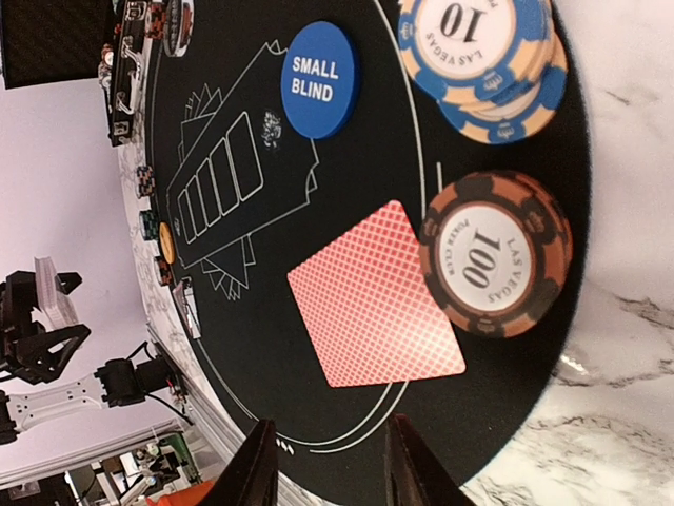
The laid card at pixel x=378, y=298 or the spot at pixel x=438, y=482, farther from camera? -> The laid card at pixel x=378, y=298
